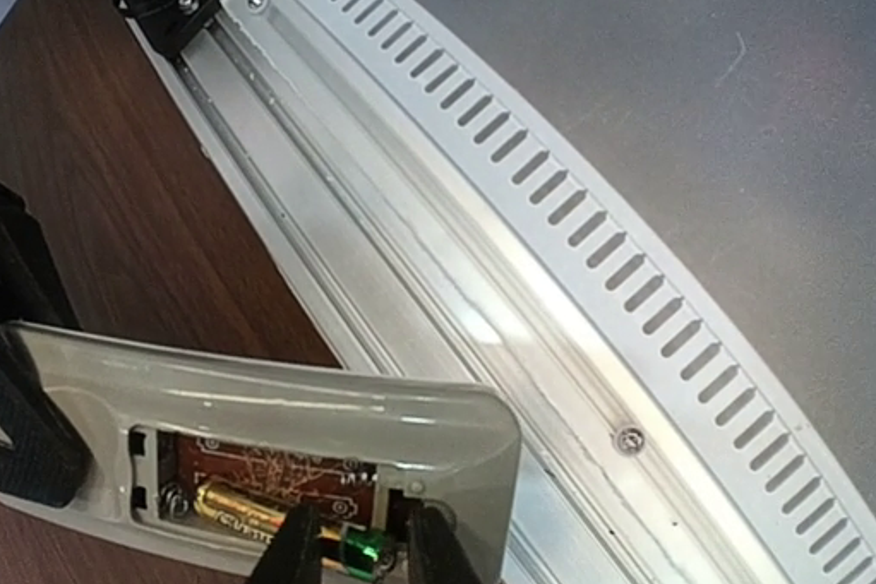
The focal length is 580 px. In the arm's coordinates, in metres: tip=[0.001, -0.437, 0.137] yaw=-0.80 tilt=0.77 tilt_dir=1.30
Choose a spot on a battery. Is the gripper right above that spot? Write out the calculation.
Battery: pixel (362, 554)
Going straight down, the gripper lands at: (378, 523)
Gap right in the image ~ -0.003 m
Gap up in the image ~ -0.006 m
Image right, in the arm's axes = (cos(yaw), sin(yaw)) = (cos(-0.80), sin(-0.80)) = (0.697, -0.717)
Image up, in the arm's axes = (-sin(yaw), cos(yaw)) = (0.717, 0.697)
Move = gap right * image right + gap up * image up = -0.003 * (0.697, -0.717) + (-0.006) * (0.717, 0.697) = (-0.006, -0.002) m
Goal = tip + move = (0.001, -0.437) + (-0.006, -0.002) = (-0.005, -0.439) m
Length of the move = sqrt((-0.006)**2 + (-0.002)**2) = 0.006 m
Lined up (within 0.02 m)? 0.006 < 0.02, so yes
